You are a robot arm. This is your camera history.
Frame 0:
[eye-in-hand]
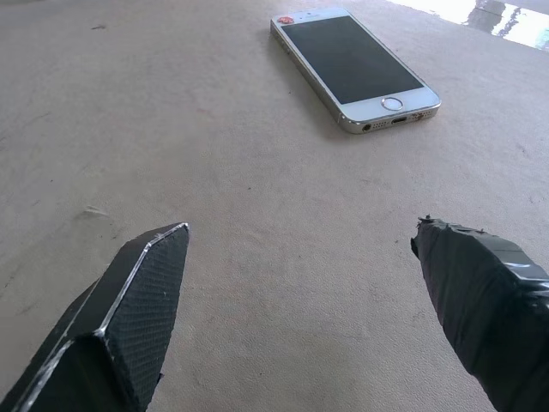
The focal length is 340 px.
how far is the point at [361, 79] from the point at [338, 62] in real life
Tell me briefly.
approx 0.9 inches

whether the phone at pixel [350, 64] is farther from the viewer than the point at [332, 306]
yes

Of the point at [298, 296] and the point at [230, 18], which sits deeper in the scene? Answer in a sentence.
The farther one is the point at [230, 18].

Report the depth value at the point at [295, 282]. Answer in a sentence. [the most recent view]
It's roughly 4.9 inches from the lens.

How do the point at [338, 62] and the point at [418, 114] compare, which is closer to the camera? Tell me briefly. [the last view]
Closer: the point at [418, 114]

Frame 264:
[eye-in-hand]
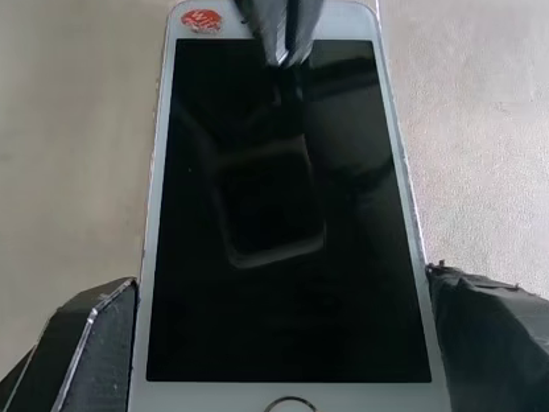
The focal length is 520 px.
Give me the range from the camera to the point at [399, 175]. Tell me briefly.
4.5 inches, roughly.

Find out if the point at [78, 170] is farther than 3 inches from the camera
yes

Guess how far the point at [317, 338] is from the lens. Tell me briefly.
Depth: 3.6 inches.

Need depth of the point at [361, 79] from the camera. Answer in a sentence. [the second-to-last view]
I'd say 7.6 inches.

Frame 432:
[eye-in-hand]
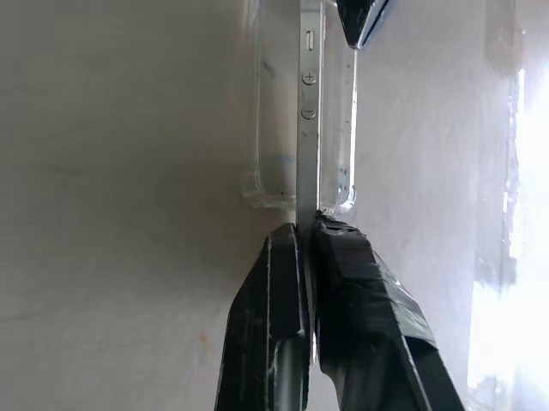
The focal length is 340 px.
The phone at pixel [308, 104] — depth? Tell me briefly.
Around 3.4 inches.

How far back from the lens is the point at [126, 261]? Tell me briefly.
Close to 3.8 inches.

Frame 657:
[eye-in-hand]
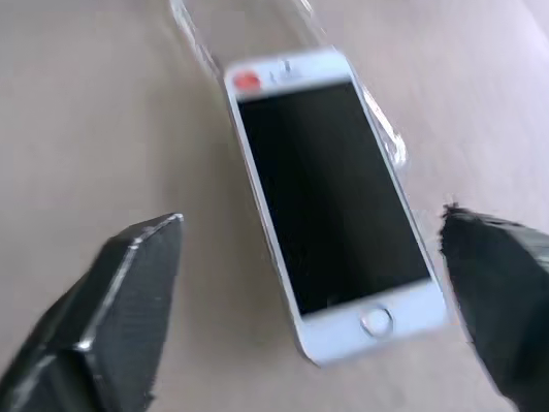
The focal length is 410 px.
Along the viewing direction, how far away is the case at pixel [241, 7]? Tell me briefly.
7.6 inches.

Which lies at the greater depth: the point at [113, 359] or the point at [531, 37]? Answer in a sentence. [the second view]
I think the point at [531, 37].

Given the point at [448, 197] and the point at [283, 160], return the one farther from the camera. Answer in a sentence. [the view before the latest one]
The farther one is the point at [448, 197].

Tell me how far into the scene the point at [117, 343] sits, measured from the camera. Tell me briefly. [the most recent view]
Roughly 2.6 inches from the viewpoint.

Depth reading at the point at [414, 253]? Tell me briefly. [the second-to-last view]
About 7.0 inches from the camera.

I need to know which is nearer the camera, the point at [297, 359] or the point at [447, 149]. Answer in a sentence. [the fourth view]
I'd say the point at [297, 359].

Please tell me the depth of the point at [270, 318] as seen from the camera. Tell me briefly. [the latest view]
Roughly 5.6 inches from the viewpoint.

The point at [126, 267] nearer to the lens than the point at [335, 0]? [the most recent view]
yes

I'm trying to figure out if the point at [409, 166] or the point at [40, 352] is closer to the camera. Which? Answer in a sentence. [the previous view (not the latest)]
I'd say the point at [40, 352].

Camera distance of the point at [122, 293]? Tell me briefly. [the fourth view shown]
About 2.7 inches.

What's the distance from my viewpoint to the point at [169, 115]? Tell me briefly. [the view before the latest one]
4.1 inches.

